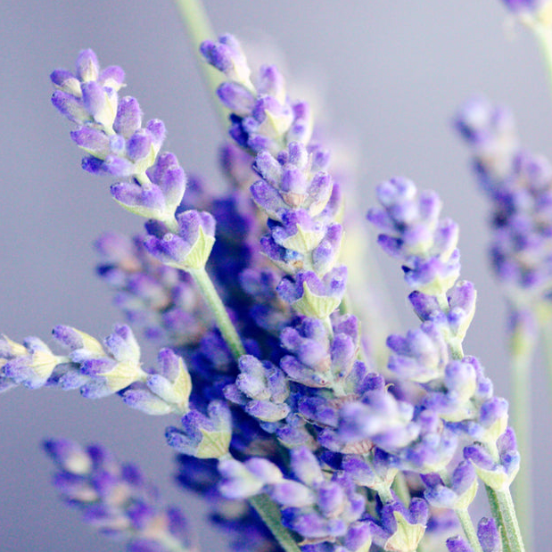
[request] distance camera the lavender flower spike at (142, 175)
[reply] 18 cm or so.
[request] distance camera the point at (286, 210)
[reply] 18 cm or so.
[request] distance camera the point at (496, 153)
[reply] 23 cm or so.
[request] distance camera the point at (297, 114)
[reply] 18 cm or so.
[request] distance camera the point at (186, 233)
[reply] 18 cm or so.
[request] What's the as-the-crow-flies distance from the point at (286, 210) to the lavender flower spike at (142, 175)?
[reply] Around 2 cm.
